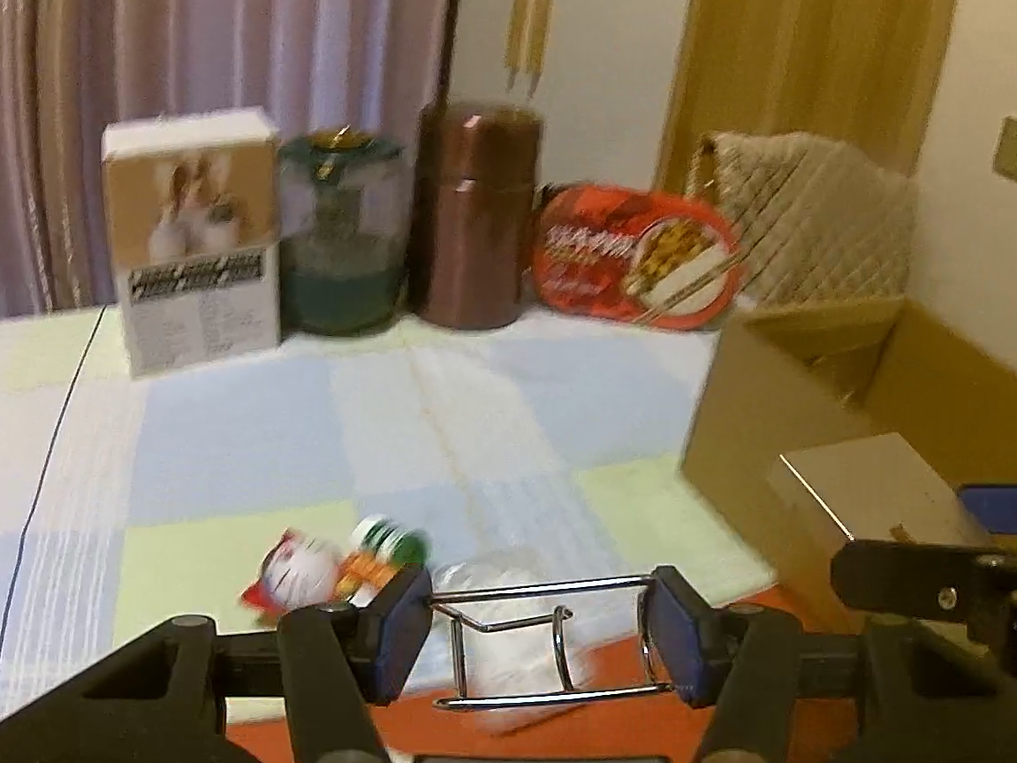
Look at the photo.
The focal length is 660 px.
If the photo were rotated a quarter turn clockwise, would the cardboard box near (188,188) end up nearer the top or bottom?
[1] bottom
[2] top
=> 2
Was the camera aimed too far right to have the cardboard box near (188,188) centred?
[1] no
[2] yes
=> 2
